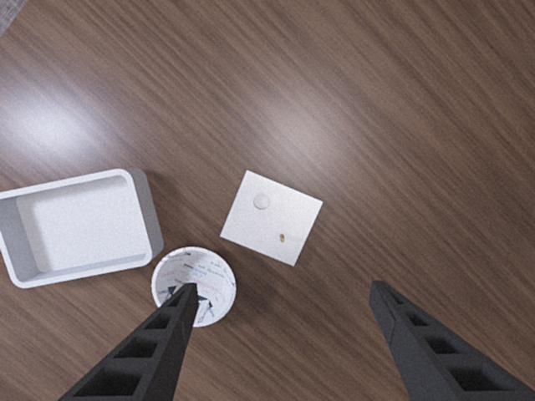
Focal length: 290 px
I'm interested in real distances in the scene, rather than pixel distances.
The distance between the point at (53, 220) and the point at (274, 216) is 21 cm.
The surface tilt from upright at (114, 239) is 90°.
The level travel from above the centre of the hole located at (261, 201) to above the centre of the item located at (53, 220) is 17 cm.
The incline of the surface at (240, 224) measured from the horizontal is 0°.
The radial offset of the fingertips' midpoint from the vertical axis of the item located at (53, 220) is 18 cm.
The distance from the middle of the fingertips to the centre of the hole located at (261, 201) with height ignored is 4 cm.
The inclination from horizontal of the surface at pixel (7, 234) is 90°.
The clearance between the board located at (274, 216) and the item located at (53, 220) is 6 cm.
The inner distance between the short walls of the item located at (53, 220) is 12 cm.
